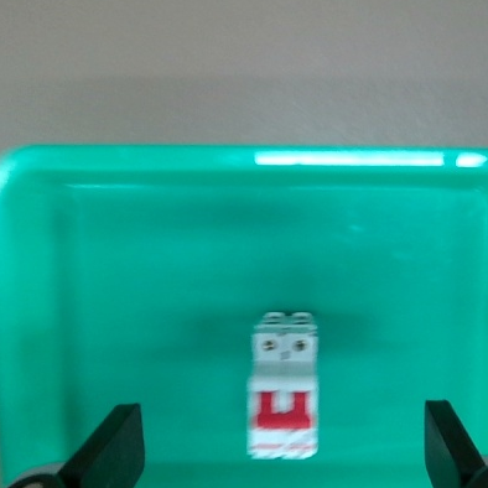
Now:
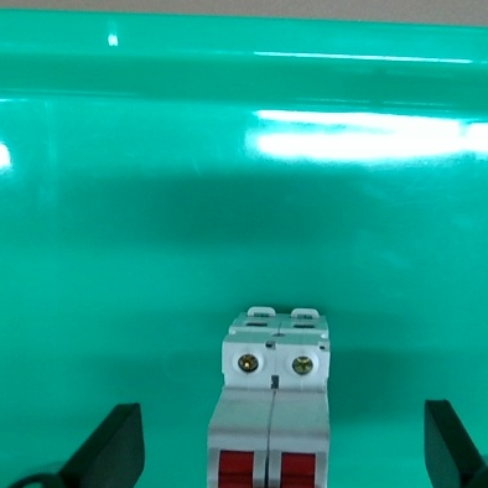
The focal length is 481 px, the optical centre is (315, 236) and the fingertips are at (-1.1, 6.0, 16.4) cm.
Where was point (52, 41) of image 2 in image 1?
[152, 163]
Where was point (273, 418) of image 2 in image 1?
[284, 374]
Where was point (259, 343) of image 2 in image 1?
[274, 334]
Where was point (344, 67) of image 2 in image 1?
[321, 170]
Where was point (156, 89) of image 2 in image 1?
[209, 182]
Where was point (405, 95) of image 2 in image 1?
[361, 182]
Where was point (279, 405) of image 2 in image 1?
[287, 367]
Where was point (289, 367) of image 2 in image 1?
[293, 346]
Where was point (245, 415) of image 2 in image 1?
[268, 373]
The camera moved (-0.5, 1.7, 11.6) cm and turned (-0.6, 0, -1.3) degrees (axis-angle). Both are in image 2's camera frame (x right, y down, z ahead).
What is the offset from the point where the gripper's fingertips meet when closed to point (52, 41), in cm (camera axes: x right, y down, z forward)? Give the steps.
In image 1: (152, 163)
Lens distortion: small
Without the rotation = (152, 163) rotated by (0.6, 0, 1.3) degrees = (153, 154)
Shift in y = 154 − 41 = 113 px
Pixels from centre = 154 − 236 = -82 px
Depth = (focal length × move down − pixels from centre × move ahead) ÷ shift = (481 × 1.7 − (-82) × 11.6) ÷ 113 = (817.7 − (-951.2)) ÷ 113 = 1768.9 ÷ 113 = 15.7 cm
Right of the camera = (x − centre x) × depth ÷ focal length = (52 − 315) × 15.7 ÷ 481 = -8.6 cm
Down from the camera = (y − centre y) × depth ÷ focal length = (41 − 236) × 15.7 ÷ 481 = -6.4 cm
From the fingertips = (right, down, depth) − fingertips = (-8.6, -6.4, 15.7) − (-1.1, 6.0, 16.4) = (-7.5, -12.4, -0.7) cm
Would closing now pinch that exact spot? no
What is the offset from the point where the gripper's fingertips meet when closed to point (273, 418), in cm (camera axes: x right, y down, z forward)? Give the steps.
In image 1: (284, 374)
Lens distortion: small
Without the rotation = (284, 374) rotated by (0.6, 0, 1.3) degrees = (281, 368)
Shift in y = 368 − 418 = -50 px
Pixels from centre = 368 − 236 = 132 px
Depth = (focal length × move down − pixels from centre × move ahead) ÷ shift = (481 × 1.7 − 132 × 11.6) ÷ (-50) = (817.7 − 1531.2) ÷ (-50) = -713.5 ÷ (-50) = 14.3 cm
Right of the camera = (x − centre x) × depth ÷ focal length = (273 − 315) × 14.3 ÷ 481 = -1.2 cm
Down from the camera = (y − centre y) × depth ÷ focal length = (418 − 236) × 14.3 ÷ 481 = 5.4 cm
From the fingertips = (right, down, depth) − fingertips = (-1.2, 5.4, 14.3) − (-1.1, 6.0, 16.4) = (-0.1, -0.6, -2.1) cm
Would closing now pinch that exact spot? yes
